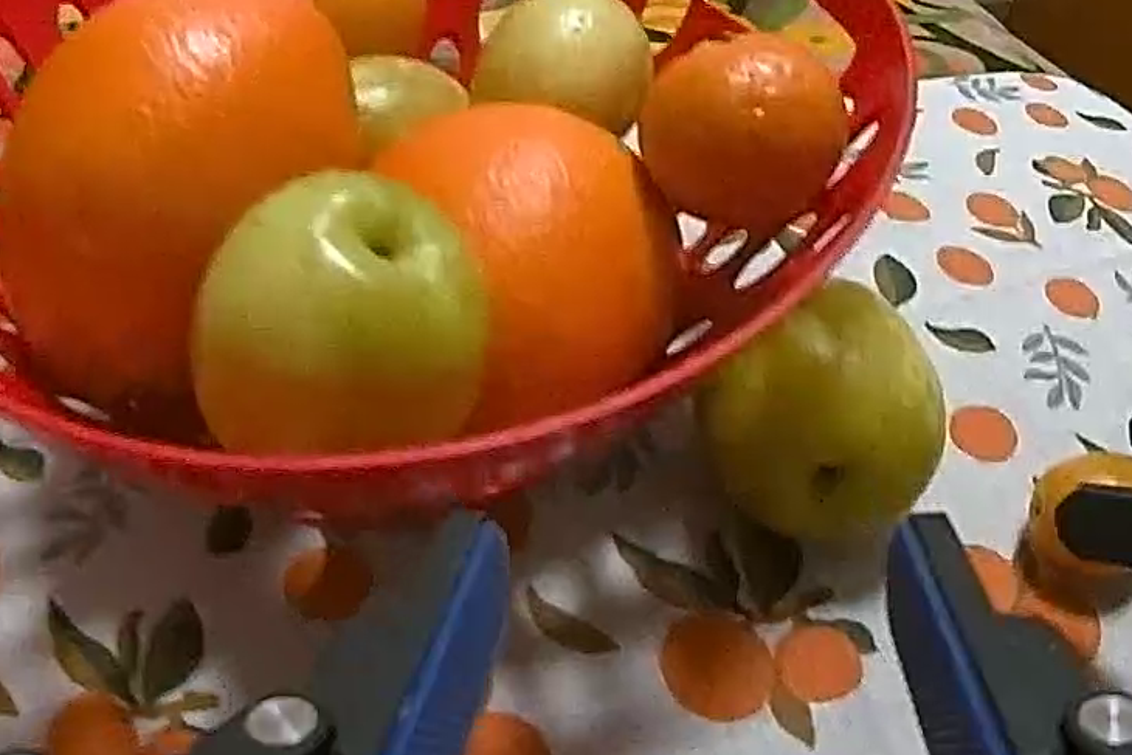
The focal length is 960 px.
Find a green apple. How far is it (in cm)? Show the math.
Location: (827, 420)
Edges: (734, 501), (925, 351)
Apparent size = √((925 − 734)² + (501 − 351)²) = 243 px
Physical size ≈ 5.4 cm
Depth = focal length × physical size ÷ apparent size = 960 × 5.4 ÷ 243 = 21.3 cm
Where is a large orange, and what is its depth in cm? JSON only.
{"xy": [197, 90], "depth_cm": 15.5}
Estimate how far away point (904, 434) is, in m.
0.20
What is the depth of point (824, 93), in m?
0.20
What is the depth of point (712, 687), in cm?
19.6
